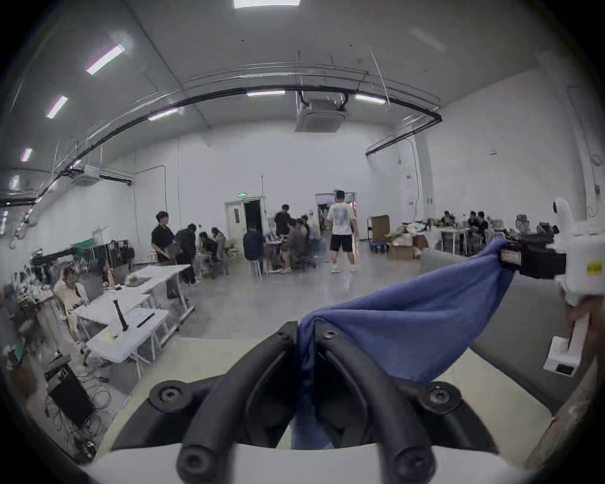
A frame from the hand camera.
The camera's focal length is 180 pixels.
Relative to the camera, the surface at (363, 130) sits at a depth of 6.68 metres.
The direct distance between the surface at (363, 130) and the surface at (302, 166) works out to 3.28 metres.
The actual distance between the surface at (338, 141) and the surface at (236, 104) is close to 4.21 metres.
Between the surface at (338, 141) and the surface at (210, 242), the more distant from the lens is the surface at (338, 141).
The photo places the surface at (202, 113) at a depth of 4.69 metres.
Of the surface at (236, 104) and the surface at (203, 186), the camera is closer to the surface at (236, 104).
